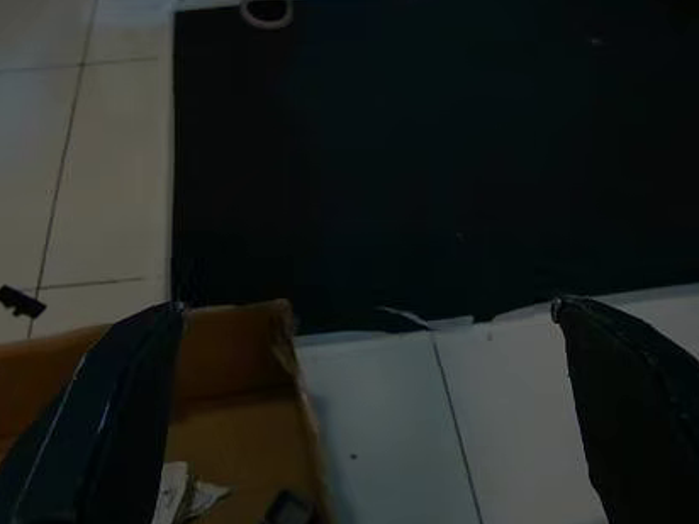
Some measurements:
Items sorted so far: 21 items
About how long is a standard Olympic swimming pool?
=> An Olympic swimming pool is 50 metres long.
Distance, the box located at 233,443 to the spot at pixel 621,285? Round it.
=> 57 centimeters.
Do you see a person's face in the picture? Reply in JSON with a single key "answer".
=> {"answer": "no"}
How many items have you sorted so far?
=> I have sorted 21 items so far.
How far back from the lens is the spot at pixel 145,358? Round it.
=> 9 centimeters.
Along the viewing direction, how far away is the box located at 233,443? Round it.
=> 83 centimeters.
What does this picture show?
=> It shows a dim view past two dark gripper fingers of a light tiled floor with a large black surface and an open cardboard box holding a few items.
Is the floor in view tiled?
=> Yes, it is.
